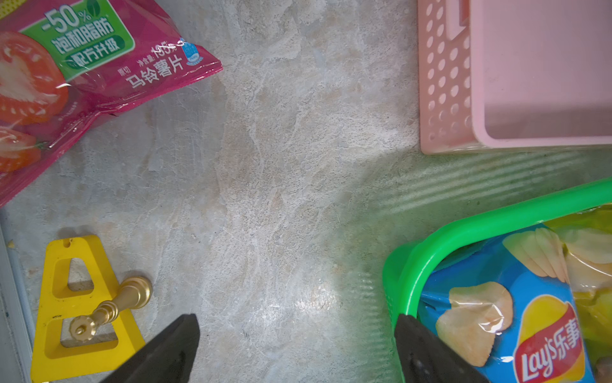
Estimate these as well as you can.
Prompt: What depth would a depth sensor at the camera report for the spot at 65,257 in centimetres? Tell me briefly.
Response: Seen from the camera, the spot at 65,257 lies at a depth of 20.1 centimeters.

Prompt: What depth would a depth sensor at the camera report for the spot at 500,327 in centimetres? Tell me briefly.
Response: Seen from the camera, the spot at 500,327 lies at a depth of 15.6 centimeters.

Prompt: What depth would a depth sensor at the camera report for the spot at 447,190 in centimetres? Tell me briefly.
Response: Seen from the camera, the spot at 447,190 lies at a depth of 24.4 centimeters.

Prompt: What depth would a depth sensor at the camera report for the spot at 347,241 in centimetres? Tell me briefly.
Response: Seen from the camera, the spot at 347,241 lies at a depth of 23.7 centimeters.

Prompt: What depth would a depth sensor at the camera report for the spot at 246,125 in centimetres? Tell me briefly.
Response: Seen from the camera, the spot at 246,125 lies at a depth of 22.6 centimeters.

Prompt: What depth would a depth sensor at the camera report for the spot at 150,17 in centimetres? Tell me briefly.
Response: Seen from the camera, the spot at 150,17 lies at a depth of 16.1 centimeters.

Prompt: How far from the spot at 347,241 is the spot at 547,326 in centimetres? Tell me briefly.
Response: The spot at 347,241 lies at a distance from the spot at 547,326 of about 15.9 centimeters.

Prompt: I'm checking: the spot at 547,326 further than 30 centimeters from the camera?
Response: no

